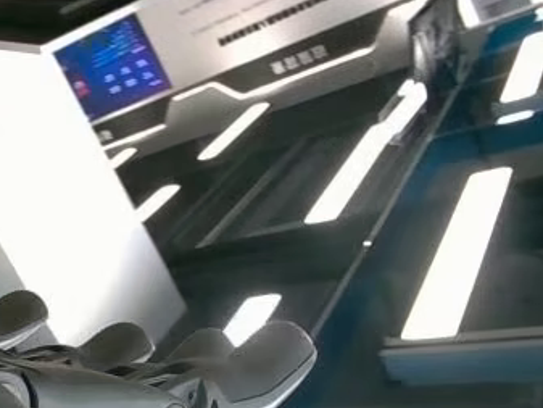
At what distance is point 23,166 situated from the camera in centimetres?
328.9

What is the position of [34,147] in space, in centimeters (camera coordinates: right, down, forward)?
(-119.6, -28.3, 335.6)

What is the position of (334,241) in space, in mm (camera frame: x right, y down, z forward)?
(309, 194, 3825)

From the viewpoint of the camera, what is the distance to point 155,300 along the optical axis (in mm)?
3837

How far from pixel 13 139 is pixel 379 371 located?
1.98 metres

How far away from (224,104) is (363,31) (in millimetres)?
1420

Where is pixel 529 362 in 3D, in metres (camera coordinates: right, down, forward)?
(0.786, 0.494, 2.403)

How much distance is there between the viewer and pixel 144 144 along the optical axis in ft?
20.89

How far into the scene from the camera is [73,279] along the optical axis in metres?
3.41

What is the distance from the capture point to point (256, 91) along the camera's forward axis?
268.91 inches

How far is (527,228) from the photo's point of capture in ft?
11.23

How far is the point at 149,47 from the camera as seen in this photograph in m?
7.00

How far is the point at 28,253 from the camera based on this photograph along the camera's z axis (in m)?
3.23

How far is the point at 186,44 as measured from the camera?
274.00 inches
